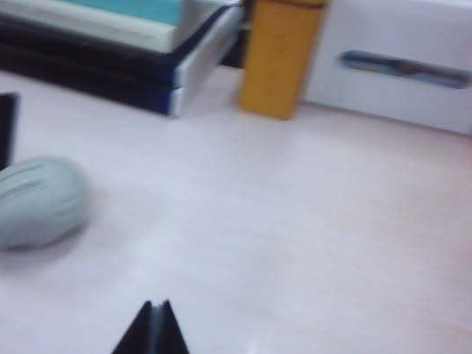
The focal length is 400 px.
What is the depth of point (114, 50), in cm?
40.3
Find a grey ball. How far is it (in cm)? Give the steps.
Location: (30, 200)
Edges: (26, 160), (32, 246)
Size in pixels = sqrt((32 - 26)**2 + (246 - 160)**2) = 86 px
Physical size ~ 5.6 cm
Depth = focal length * physical size / size in pixels = 400 * 5.6 / 86 = 26.0 cm
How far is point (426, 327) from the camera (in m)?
0.249
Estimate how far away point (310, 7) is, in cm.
33.9
